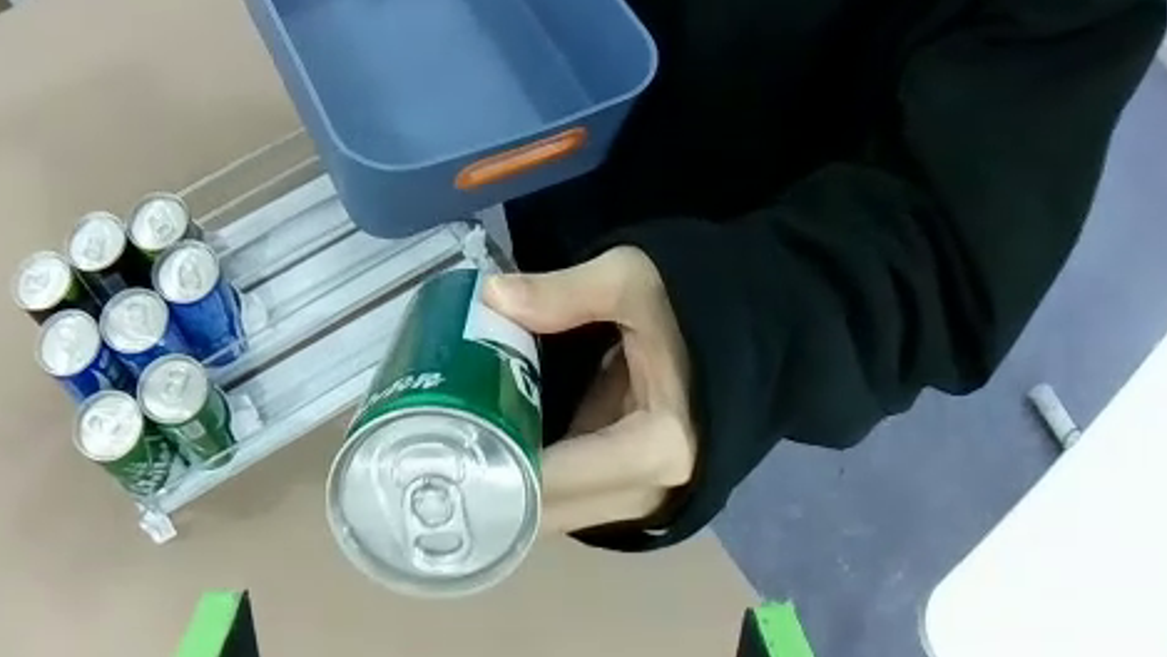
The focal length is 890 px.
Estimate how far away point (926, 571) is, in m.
1.649
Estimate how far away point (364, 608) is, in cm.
69.3
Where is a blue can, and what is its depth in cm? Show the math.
Location: (202, 299)
Edges: (174, 320), (233, 288)
Size in pixels = √((233 − 174)² + (320 − 288)²) = 67 px
Physical size ≈ 5.2 cm
Depth = focal length × physical size / size in pixels = 890 × 5.2 / 67 = 69.1 cm
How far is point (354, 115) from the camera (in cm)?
54.8
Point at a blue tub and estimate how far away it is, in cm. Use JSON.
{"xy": [464, 63], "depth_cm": 58.1}
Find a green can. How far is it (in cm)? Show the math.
Location: (187, 409)
Edges: (163, 431), (219, 390)
Size in pixels = √((219 − 163)² + (431 − 390)²) = 69 px
Physical size ≈ 5.0 cm
Depth = focal length × physical size / size in pixels = 890 × 5.0 / 69 = 64.5 cm
